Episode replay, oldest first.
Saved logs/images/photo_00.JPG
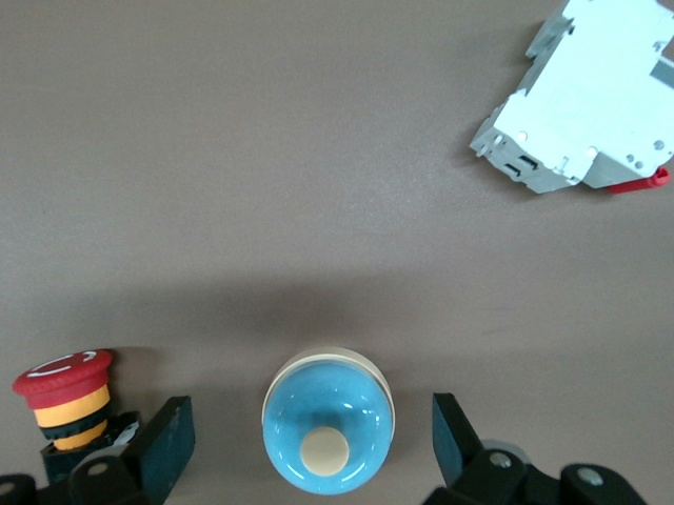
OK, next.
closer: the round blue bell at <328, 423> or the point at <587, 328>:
The round blue bell at <328, 423>
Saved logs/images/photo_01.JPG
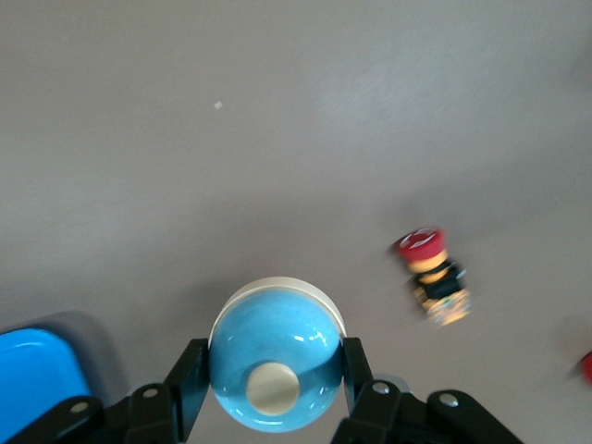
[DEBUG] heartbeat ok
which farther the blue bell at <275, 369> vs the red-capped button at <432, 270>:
The red-capped button
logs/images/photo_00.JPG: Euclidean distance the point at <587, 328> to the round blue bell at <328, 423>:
13.5 centimetres
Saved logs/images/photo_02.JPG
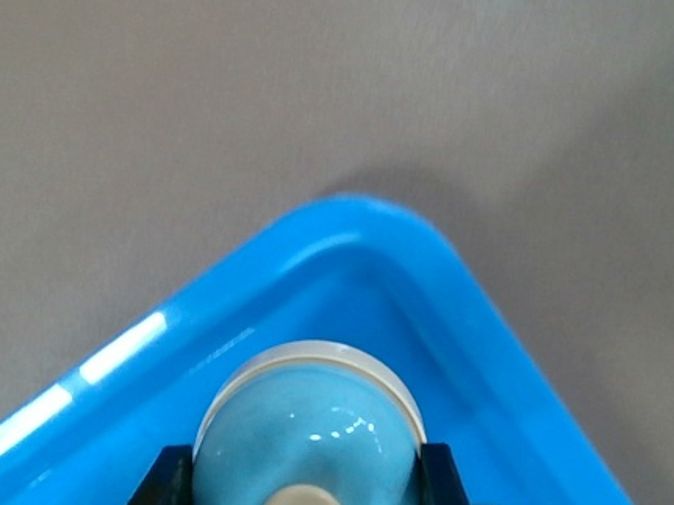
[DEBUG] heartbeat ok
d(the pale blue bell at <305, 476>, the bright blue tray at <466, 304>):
7.0 centimetres
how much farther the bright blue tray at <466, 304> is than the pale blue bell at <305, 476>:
4.1 centimetres
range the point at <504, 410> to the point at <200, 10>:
16.1 centimetres
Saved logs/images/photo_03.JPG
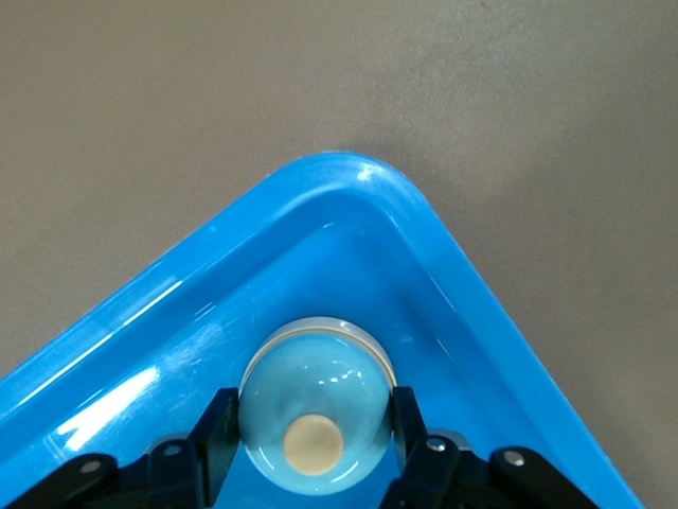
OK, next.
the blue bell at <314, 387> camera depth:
13.7 centimetres
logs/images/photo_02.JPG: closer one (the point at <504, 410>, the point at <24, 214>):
The point at <504, 410>
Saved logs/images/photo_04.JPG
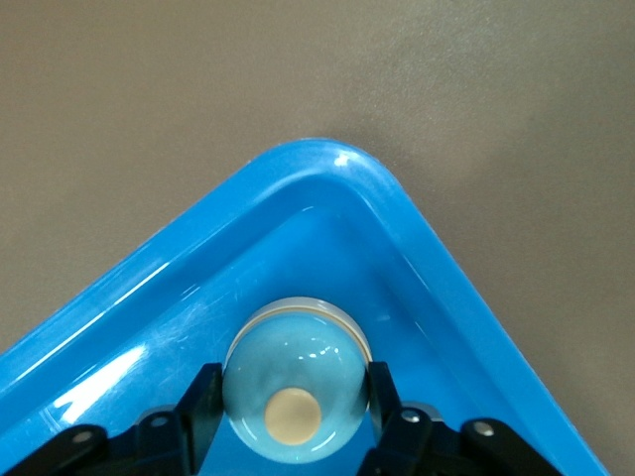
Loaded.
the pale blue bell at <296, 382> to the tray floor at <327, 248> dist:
5.8 centimetres
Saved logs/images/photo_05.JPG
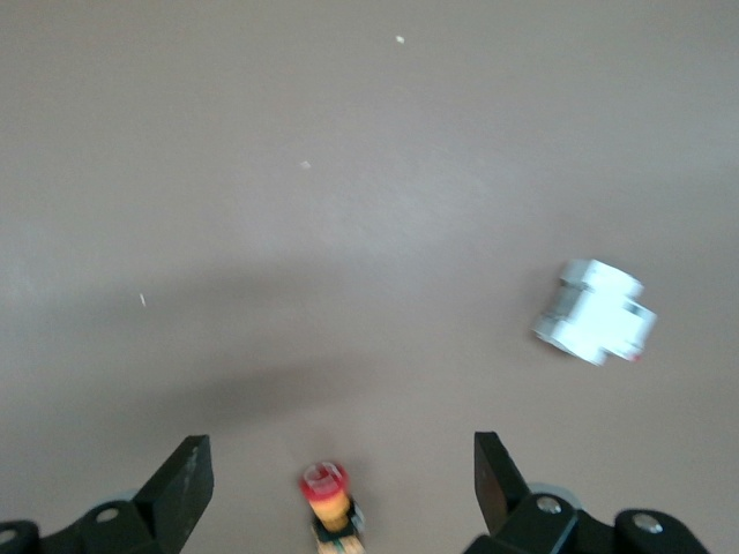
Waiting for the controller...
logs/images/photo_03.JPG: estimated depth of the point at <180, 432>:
17.7 centimetres
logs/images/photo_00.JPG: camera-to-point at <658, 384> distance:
20.0 centimetres
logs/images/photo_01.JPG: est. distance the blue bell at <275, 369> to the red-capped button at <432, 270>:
20.3 centimetres
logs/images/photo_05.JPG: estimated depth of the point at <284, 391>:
36.7 centimetres
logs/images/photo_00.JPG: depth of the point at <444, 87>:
19.8 centimetres
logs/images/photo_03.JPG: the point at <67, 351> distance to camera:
14.1 centimetres
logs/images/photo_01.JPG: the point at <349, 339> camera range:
15.2 centimetres
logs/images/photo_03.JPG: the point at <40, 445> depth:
17.7 centimetres
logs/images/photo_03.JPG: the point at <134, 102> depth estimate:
17.0 centimetres
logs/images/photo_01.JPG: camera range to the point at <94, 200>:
31.5 centimetres
